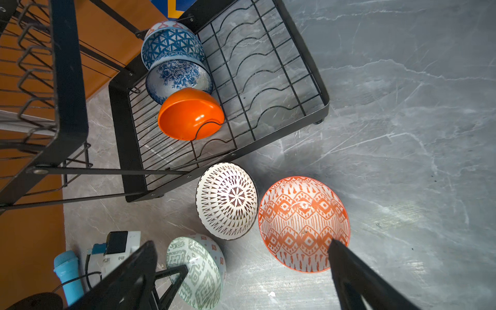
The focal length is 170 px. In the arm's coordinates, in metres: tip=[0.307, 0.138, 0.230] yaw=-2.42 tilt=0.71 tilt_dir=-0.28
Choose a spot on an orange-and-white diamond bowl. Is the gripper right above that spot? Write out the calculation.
Orange-and-white diamond bowl: pixel (302, 211)
Spot straight below the gripper: (293, 197)
Error right in the picture ≈ 0.012 m
Error up in the picture ≈ -0.020 m
Picture right, in the arm's axes = (cos(yaw), sin(yaw)) = (cos(-2.42), sin(-2.42)) = (-0.751, -0.661)
Picture up, in the arm's axes = (-sin(yaw), cos(yaw)) = (0.661, -0.751)
Move = error right * picture right + error up * picture up = 0.012 * (-0.751, -0.661) + (-0.020) * (0.661, -0.751) = (-0.022, 0.007) m
Target = tip + move = (0.307, 0.138) + (-0.022, 0.007) = (0.285, 0.145) m
Distance to move = sqrt((-0.022)^2 + 0.007^2) = 0.023 m
Lined up (within 0.02 m)? 0.023 >= 0.02, so no
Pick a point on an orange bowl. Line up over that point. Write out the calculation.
Orange bowl: pixel (190, 119)
Spot straight below the gripper: (293, 197)
Error right in the picture ≈ -0.181 m
Error up in the picture ≈ 0.132 m
Picture right, in the arm's axes = (cos(yaw), sin(yaw)) = (cos(-2.42), sin(-2.42)) = (-0.751, -0.661)
Picture up, in the arm's axes = (-sin(yaw), cos(yaw)) = (0.661, -0.751)
Move = error right * picture right + error up * picture up = -0.181 * (-0.751, -0.661) + 0.132 * (0.661, -0.751) = (0.223, 0.021) m
Target = tip + move = (0.307, 0.138) + (0.223, 0.021) = (0.530, 0.159) m
Distance to move = sqrt(0.223^2 + 0.021^2) = 0.224 m
Lined up to begin with (within 0.02 m)? 0.224 >= 0.02, so no
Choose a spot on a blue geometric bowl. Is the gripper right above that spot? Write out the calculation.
Blue geometric bowl: pixel (176, 41)
Spot straight below the gripper: (293, 197)
Error right in the picture ≈ -0.172 m
Error up in the picture ≈ 0.248 m
Picture right, in the arm's axes = (cos(yaw), sin(yaw)) = (cos(-2.42), sin(-2.42)) = (-0.751, -0.661)
Picture up, in the arm's axes = (-sin(yaw), cos(yaw)) = (0.661, -0.751)
Move = error right * picture right + error up * picture up = -0.172 * (-0.751, -0.661) + 0.248 * (0.661, -0.751) = (0.293, -0.073) m
Target = tip + move = (0.307, 0.138) + (0.293, -0.073) = (0.600, 0.065) m
Distance to move = sqrt(0.293^2 + (-0.073)^2) = 0.302 m
Lined up (within 0.02 m)? 0.302 >= 0.02, so no
